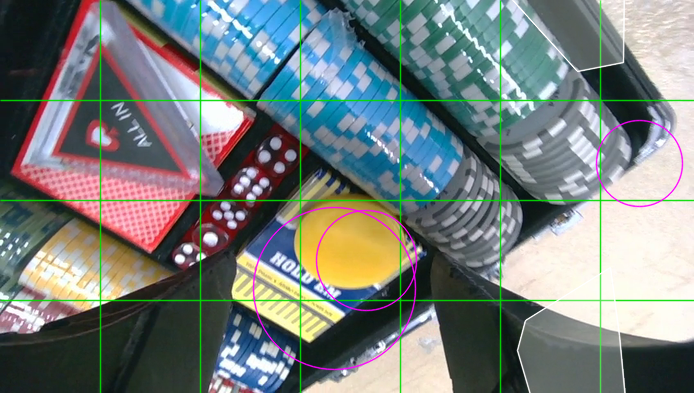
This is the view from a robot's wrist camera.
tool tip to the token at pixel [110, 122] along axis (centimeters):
2.3
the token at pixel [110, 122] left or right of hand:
left
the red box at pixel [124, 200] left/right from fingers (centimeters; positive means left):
9.3
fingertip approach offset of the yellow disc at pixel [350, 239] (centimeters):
0.8
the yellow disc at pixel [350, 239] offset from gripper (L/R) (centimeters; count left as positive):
-0.7
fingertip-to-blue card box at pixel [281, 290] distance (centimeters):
4.8
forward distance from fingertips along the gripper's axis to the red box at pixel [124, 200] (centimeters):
2.2
